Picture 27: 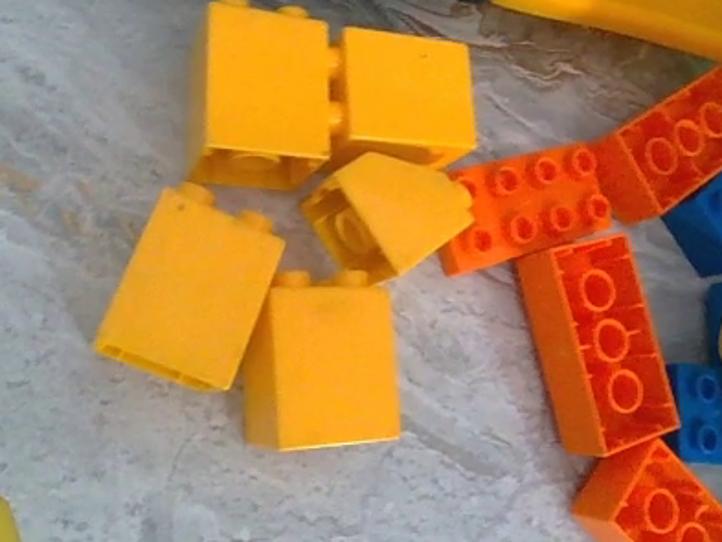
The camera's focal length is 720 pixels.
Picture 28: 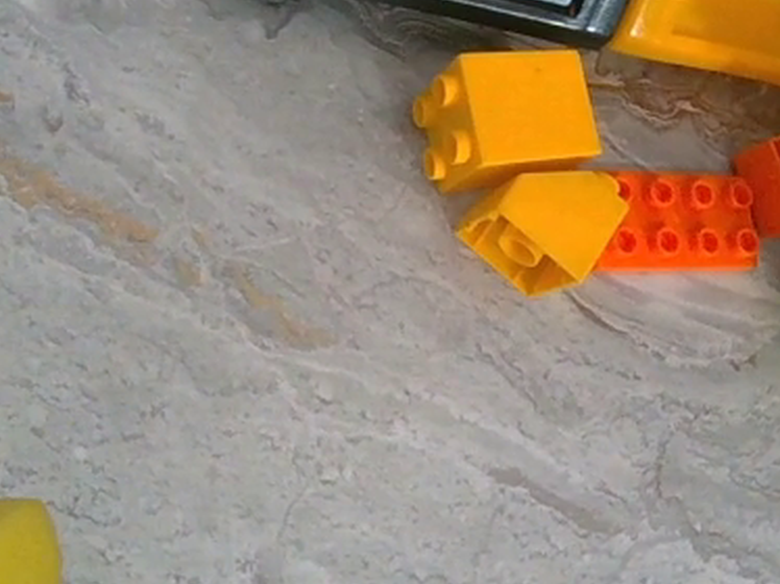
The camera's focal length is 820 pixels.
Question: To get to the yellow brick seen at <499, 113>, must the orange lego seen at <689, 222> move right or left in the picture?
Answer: left

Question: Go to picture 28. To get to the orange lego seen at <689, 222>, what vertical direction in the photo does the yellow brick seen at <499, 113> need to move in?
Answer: down

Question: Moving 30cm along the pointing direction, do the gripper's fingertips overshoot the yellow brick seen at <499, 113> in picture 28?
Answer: yes

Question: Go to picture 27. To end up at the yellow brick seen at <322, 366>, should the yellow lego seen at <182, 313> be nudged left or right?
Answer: right

